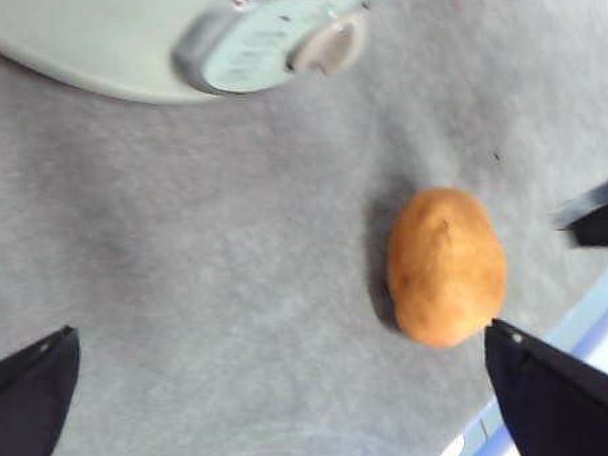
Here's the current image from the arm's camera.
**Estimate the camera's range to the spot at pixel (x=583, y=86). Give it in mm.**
~580 mm

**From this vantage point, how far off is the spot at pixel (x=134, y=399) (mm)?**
~249 mm

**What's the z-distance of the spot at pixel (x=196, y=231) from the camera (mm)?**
~290 mm

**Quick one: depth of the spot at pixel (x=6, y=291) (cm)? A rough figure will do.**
~23 cm

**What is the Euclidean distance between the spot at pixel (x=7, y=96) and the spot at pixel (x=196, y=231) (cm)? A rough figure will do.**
~10 cm

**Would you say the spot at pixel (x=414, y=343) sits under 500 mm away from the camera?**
Yes

